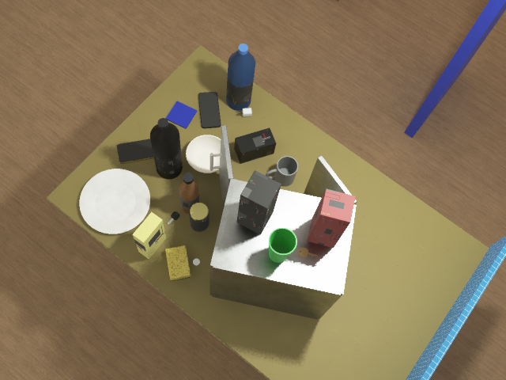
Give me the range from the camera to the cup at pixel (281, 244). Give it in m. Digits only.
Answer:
1.56
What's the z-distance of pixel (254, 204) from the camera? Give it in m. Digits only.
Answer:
1.42
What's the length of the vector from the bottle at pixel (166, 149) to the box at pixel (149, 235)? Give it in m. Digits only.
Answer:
0.26
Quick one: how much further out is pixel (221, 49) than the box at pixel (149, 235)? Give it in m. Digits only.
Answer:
1.27
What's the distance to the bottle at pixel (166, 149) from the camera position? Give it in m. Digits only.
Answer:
1.80
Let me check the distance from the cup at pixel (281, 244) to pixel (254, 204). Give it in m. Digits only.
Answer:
0.19
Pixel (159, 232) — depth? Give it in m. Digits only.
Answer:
1.81
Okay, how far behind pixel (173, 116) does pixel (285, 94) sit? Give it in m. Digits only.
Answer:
0.86
